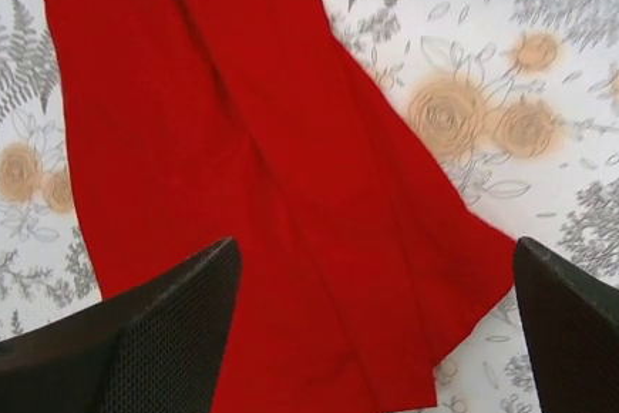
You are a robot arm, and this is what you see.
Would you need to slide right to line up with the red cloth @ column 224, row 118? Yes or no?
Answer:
no
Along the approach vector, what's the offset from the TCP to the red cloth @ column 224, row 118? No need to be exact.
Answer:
about 15cm
